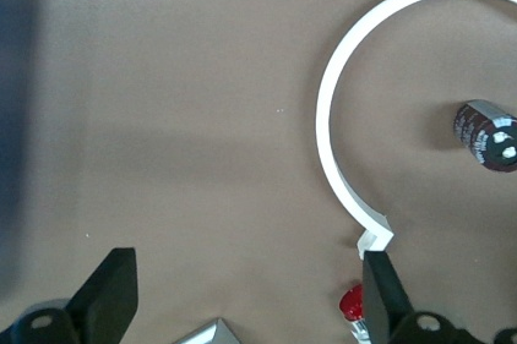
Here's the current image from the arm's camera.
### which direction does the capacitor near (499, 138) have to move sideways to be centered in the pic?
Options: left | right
left

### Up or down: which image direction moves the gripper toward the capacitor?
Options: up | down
up

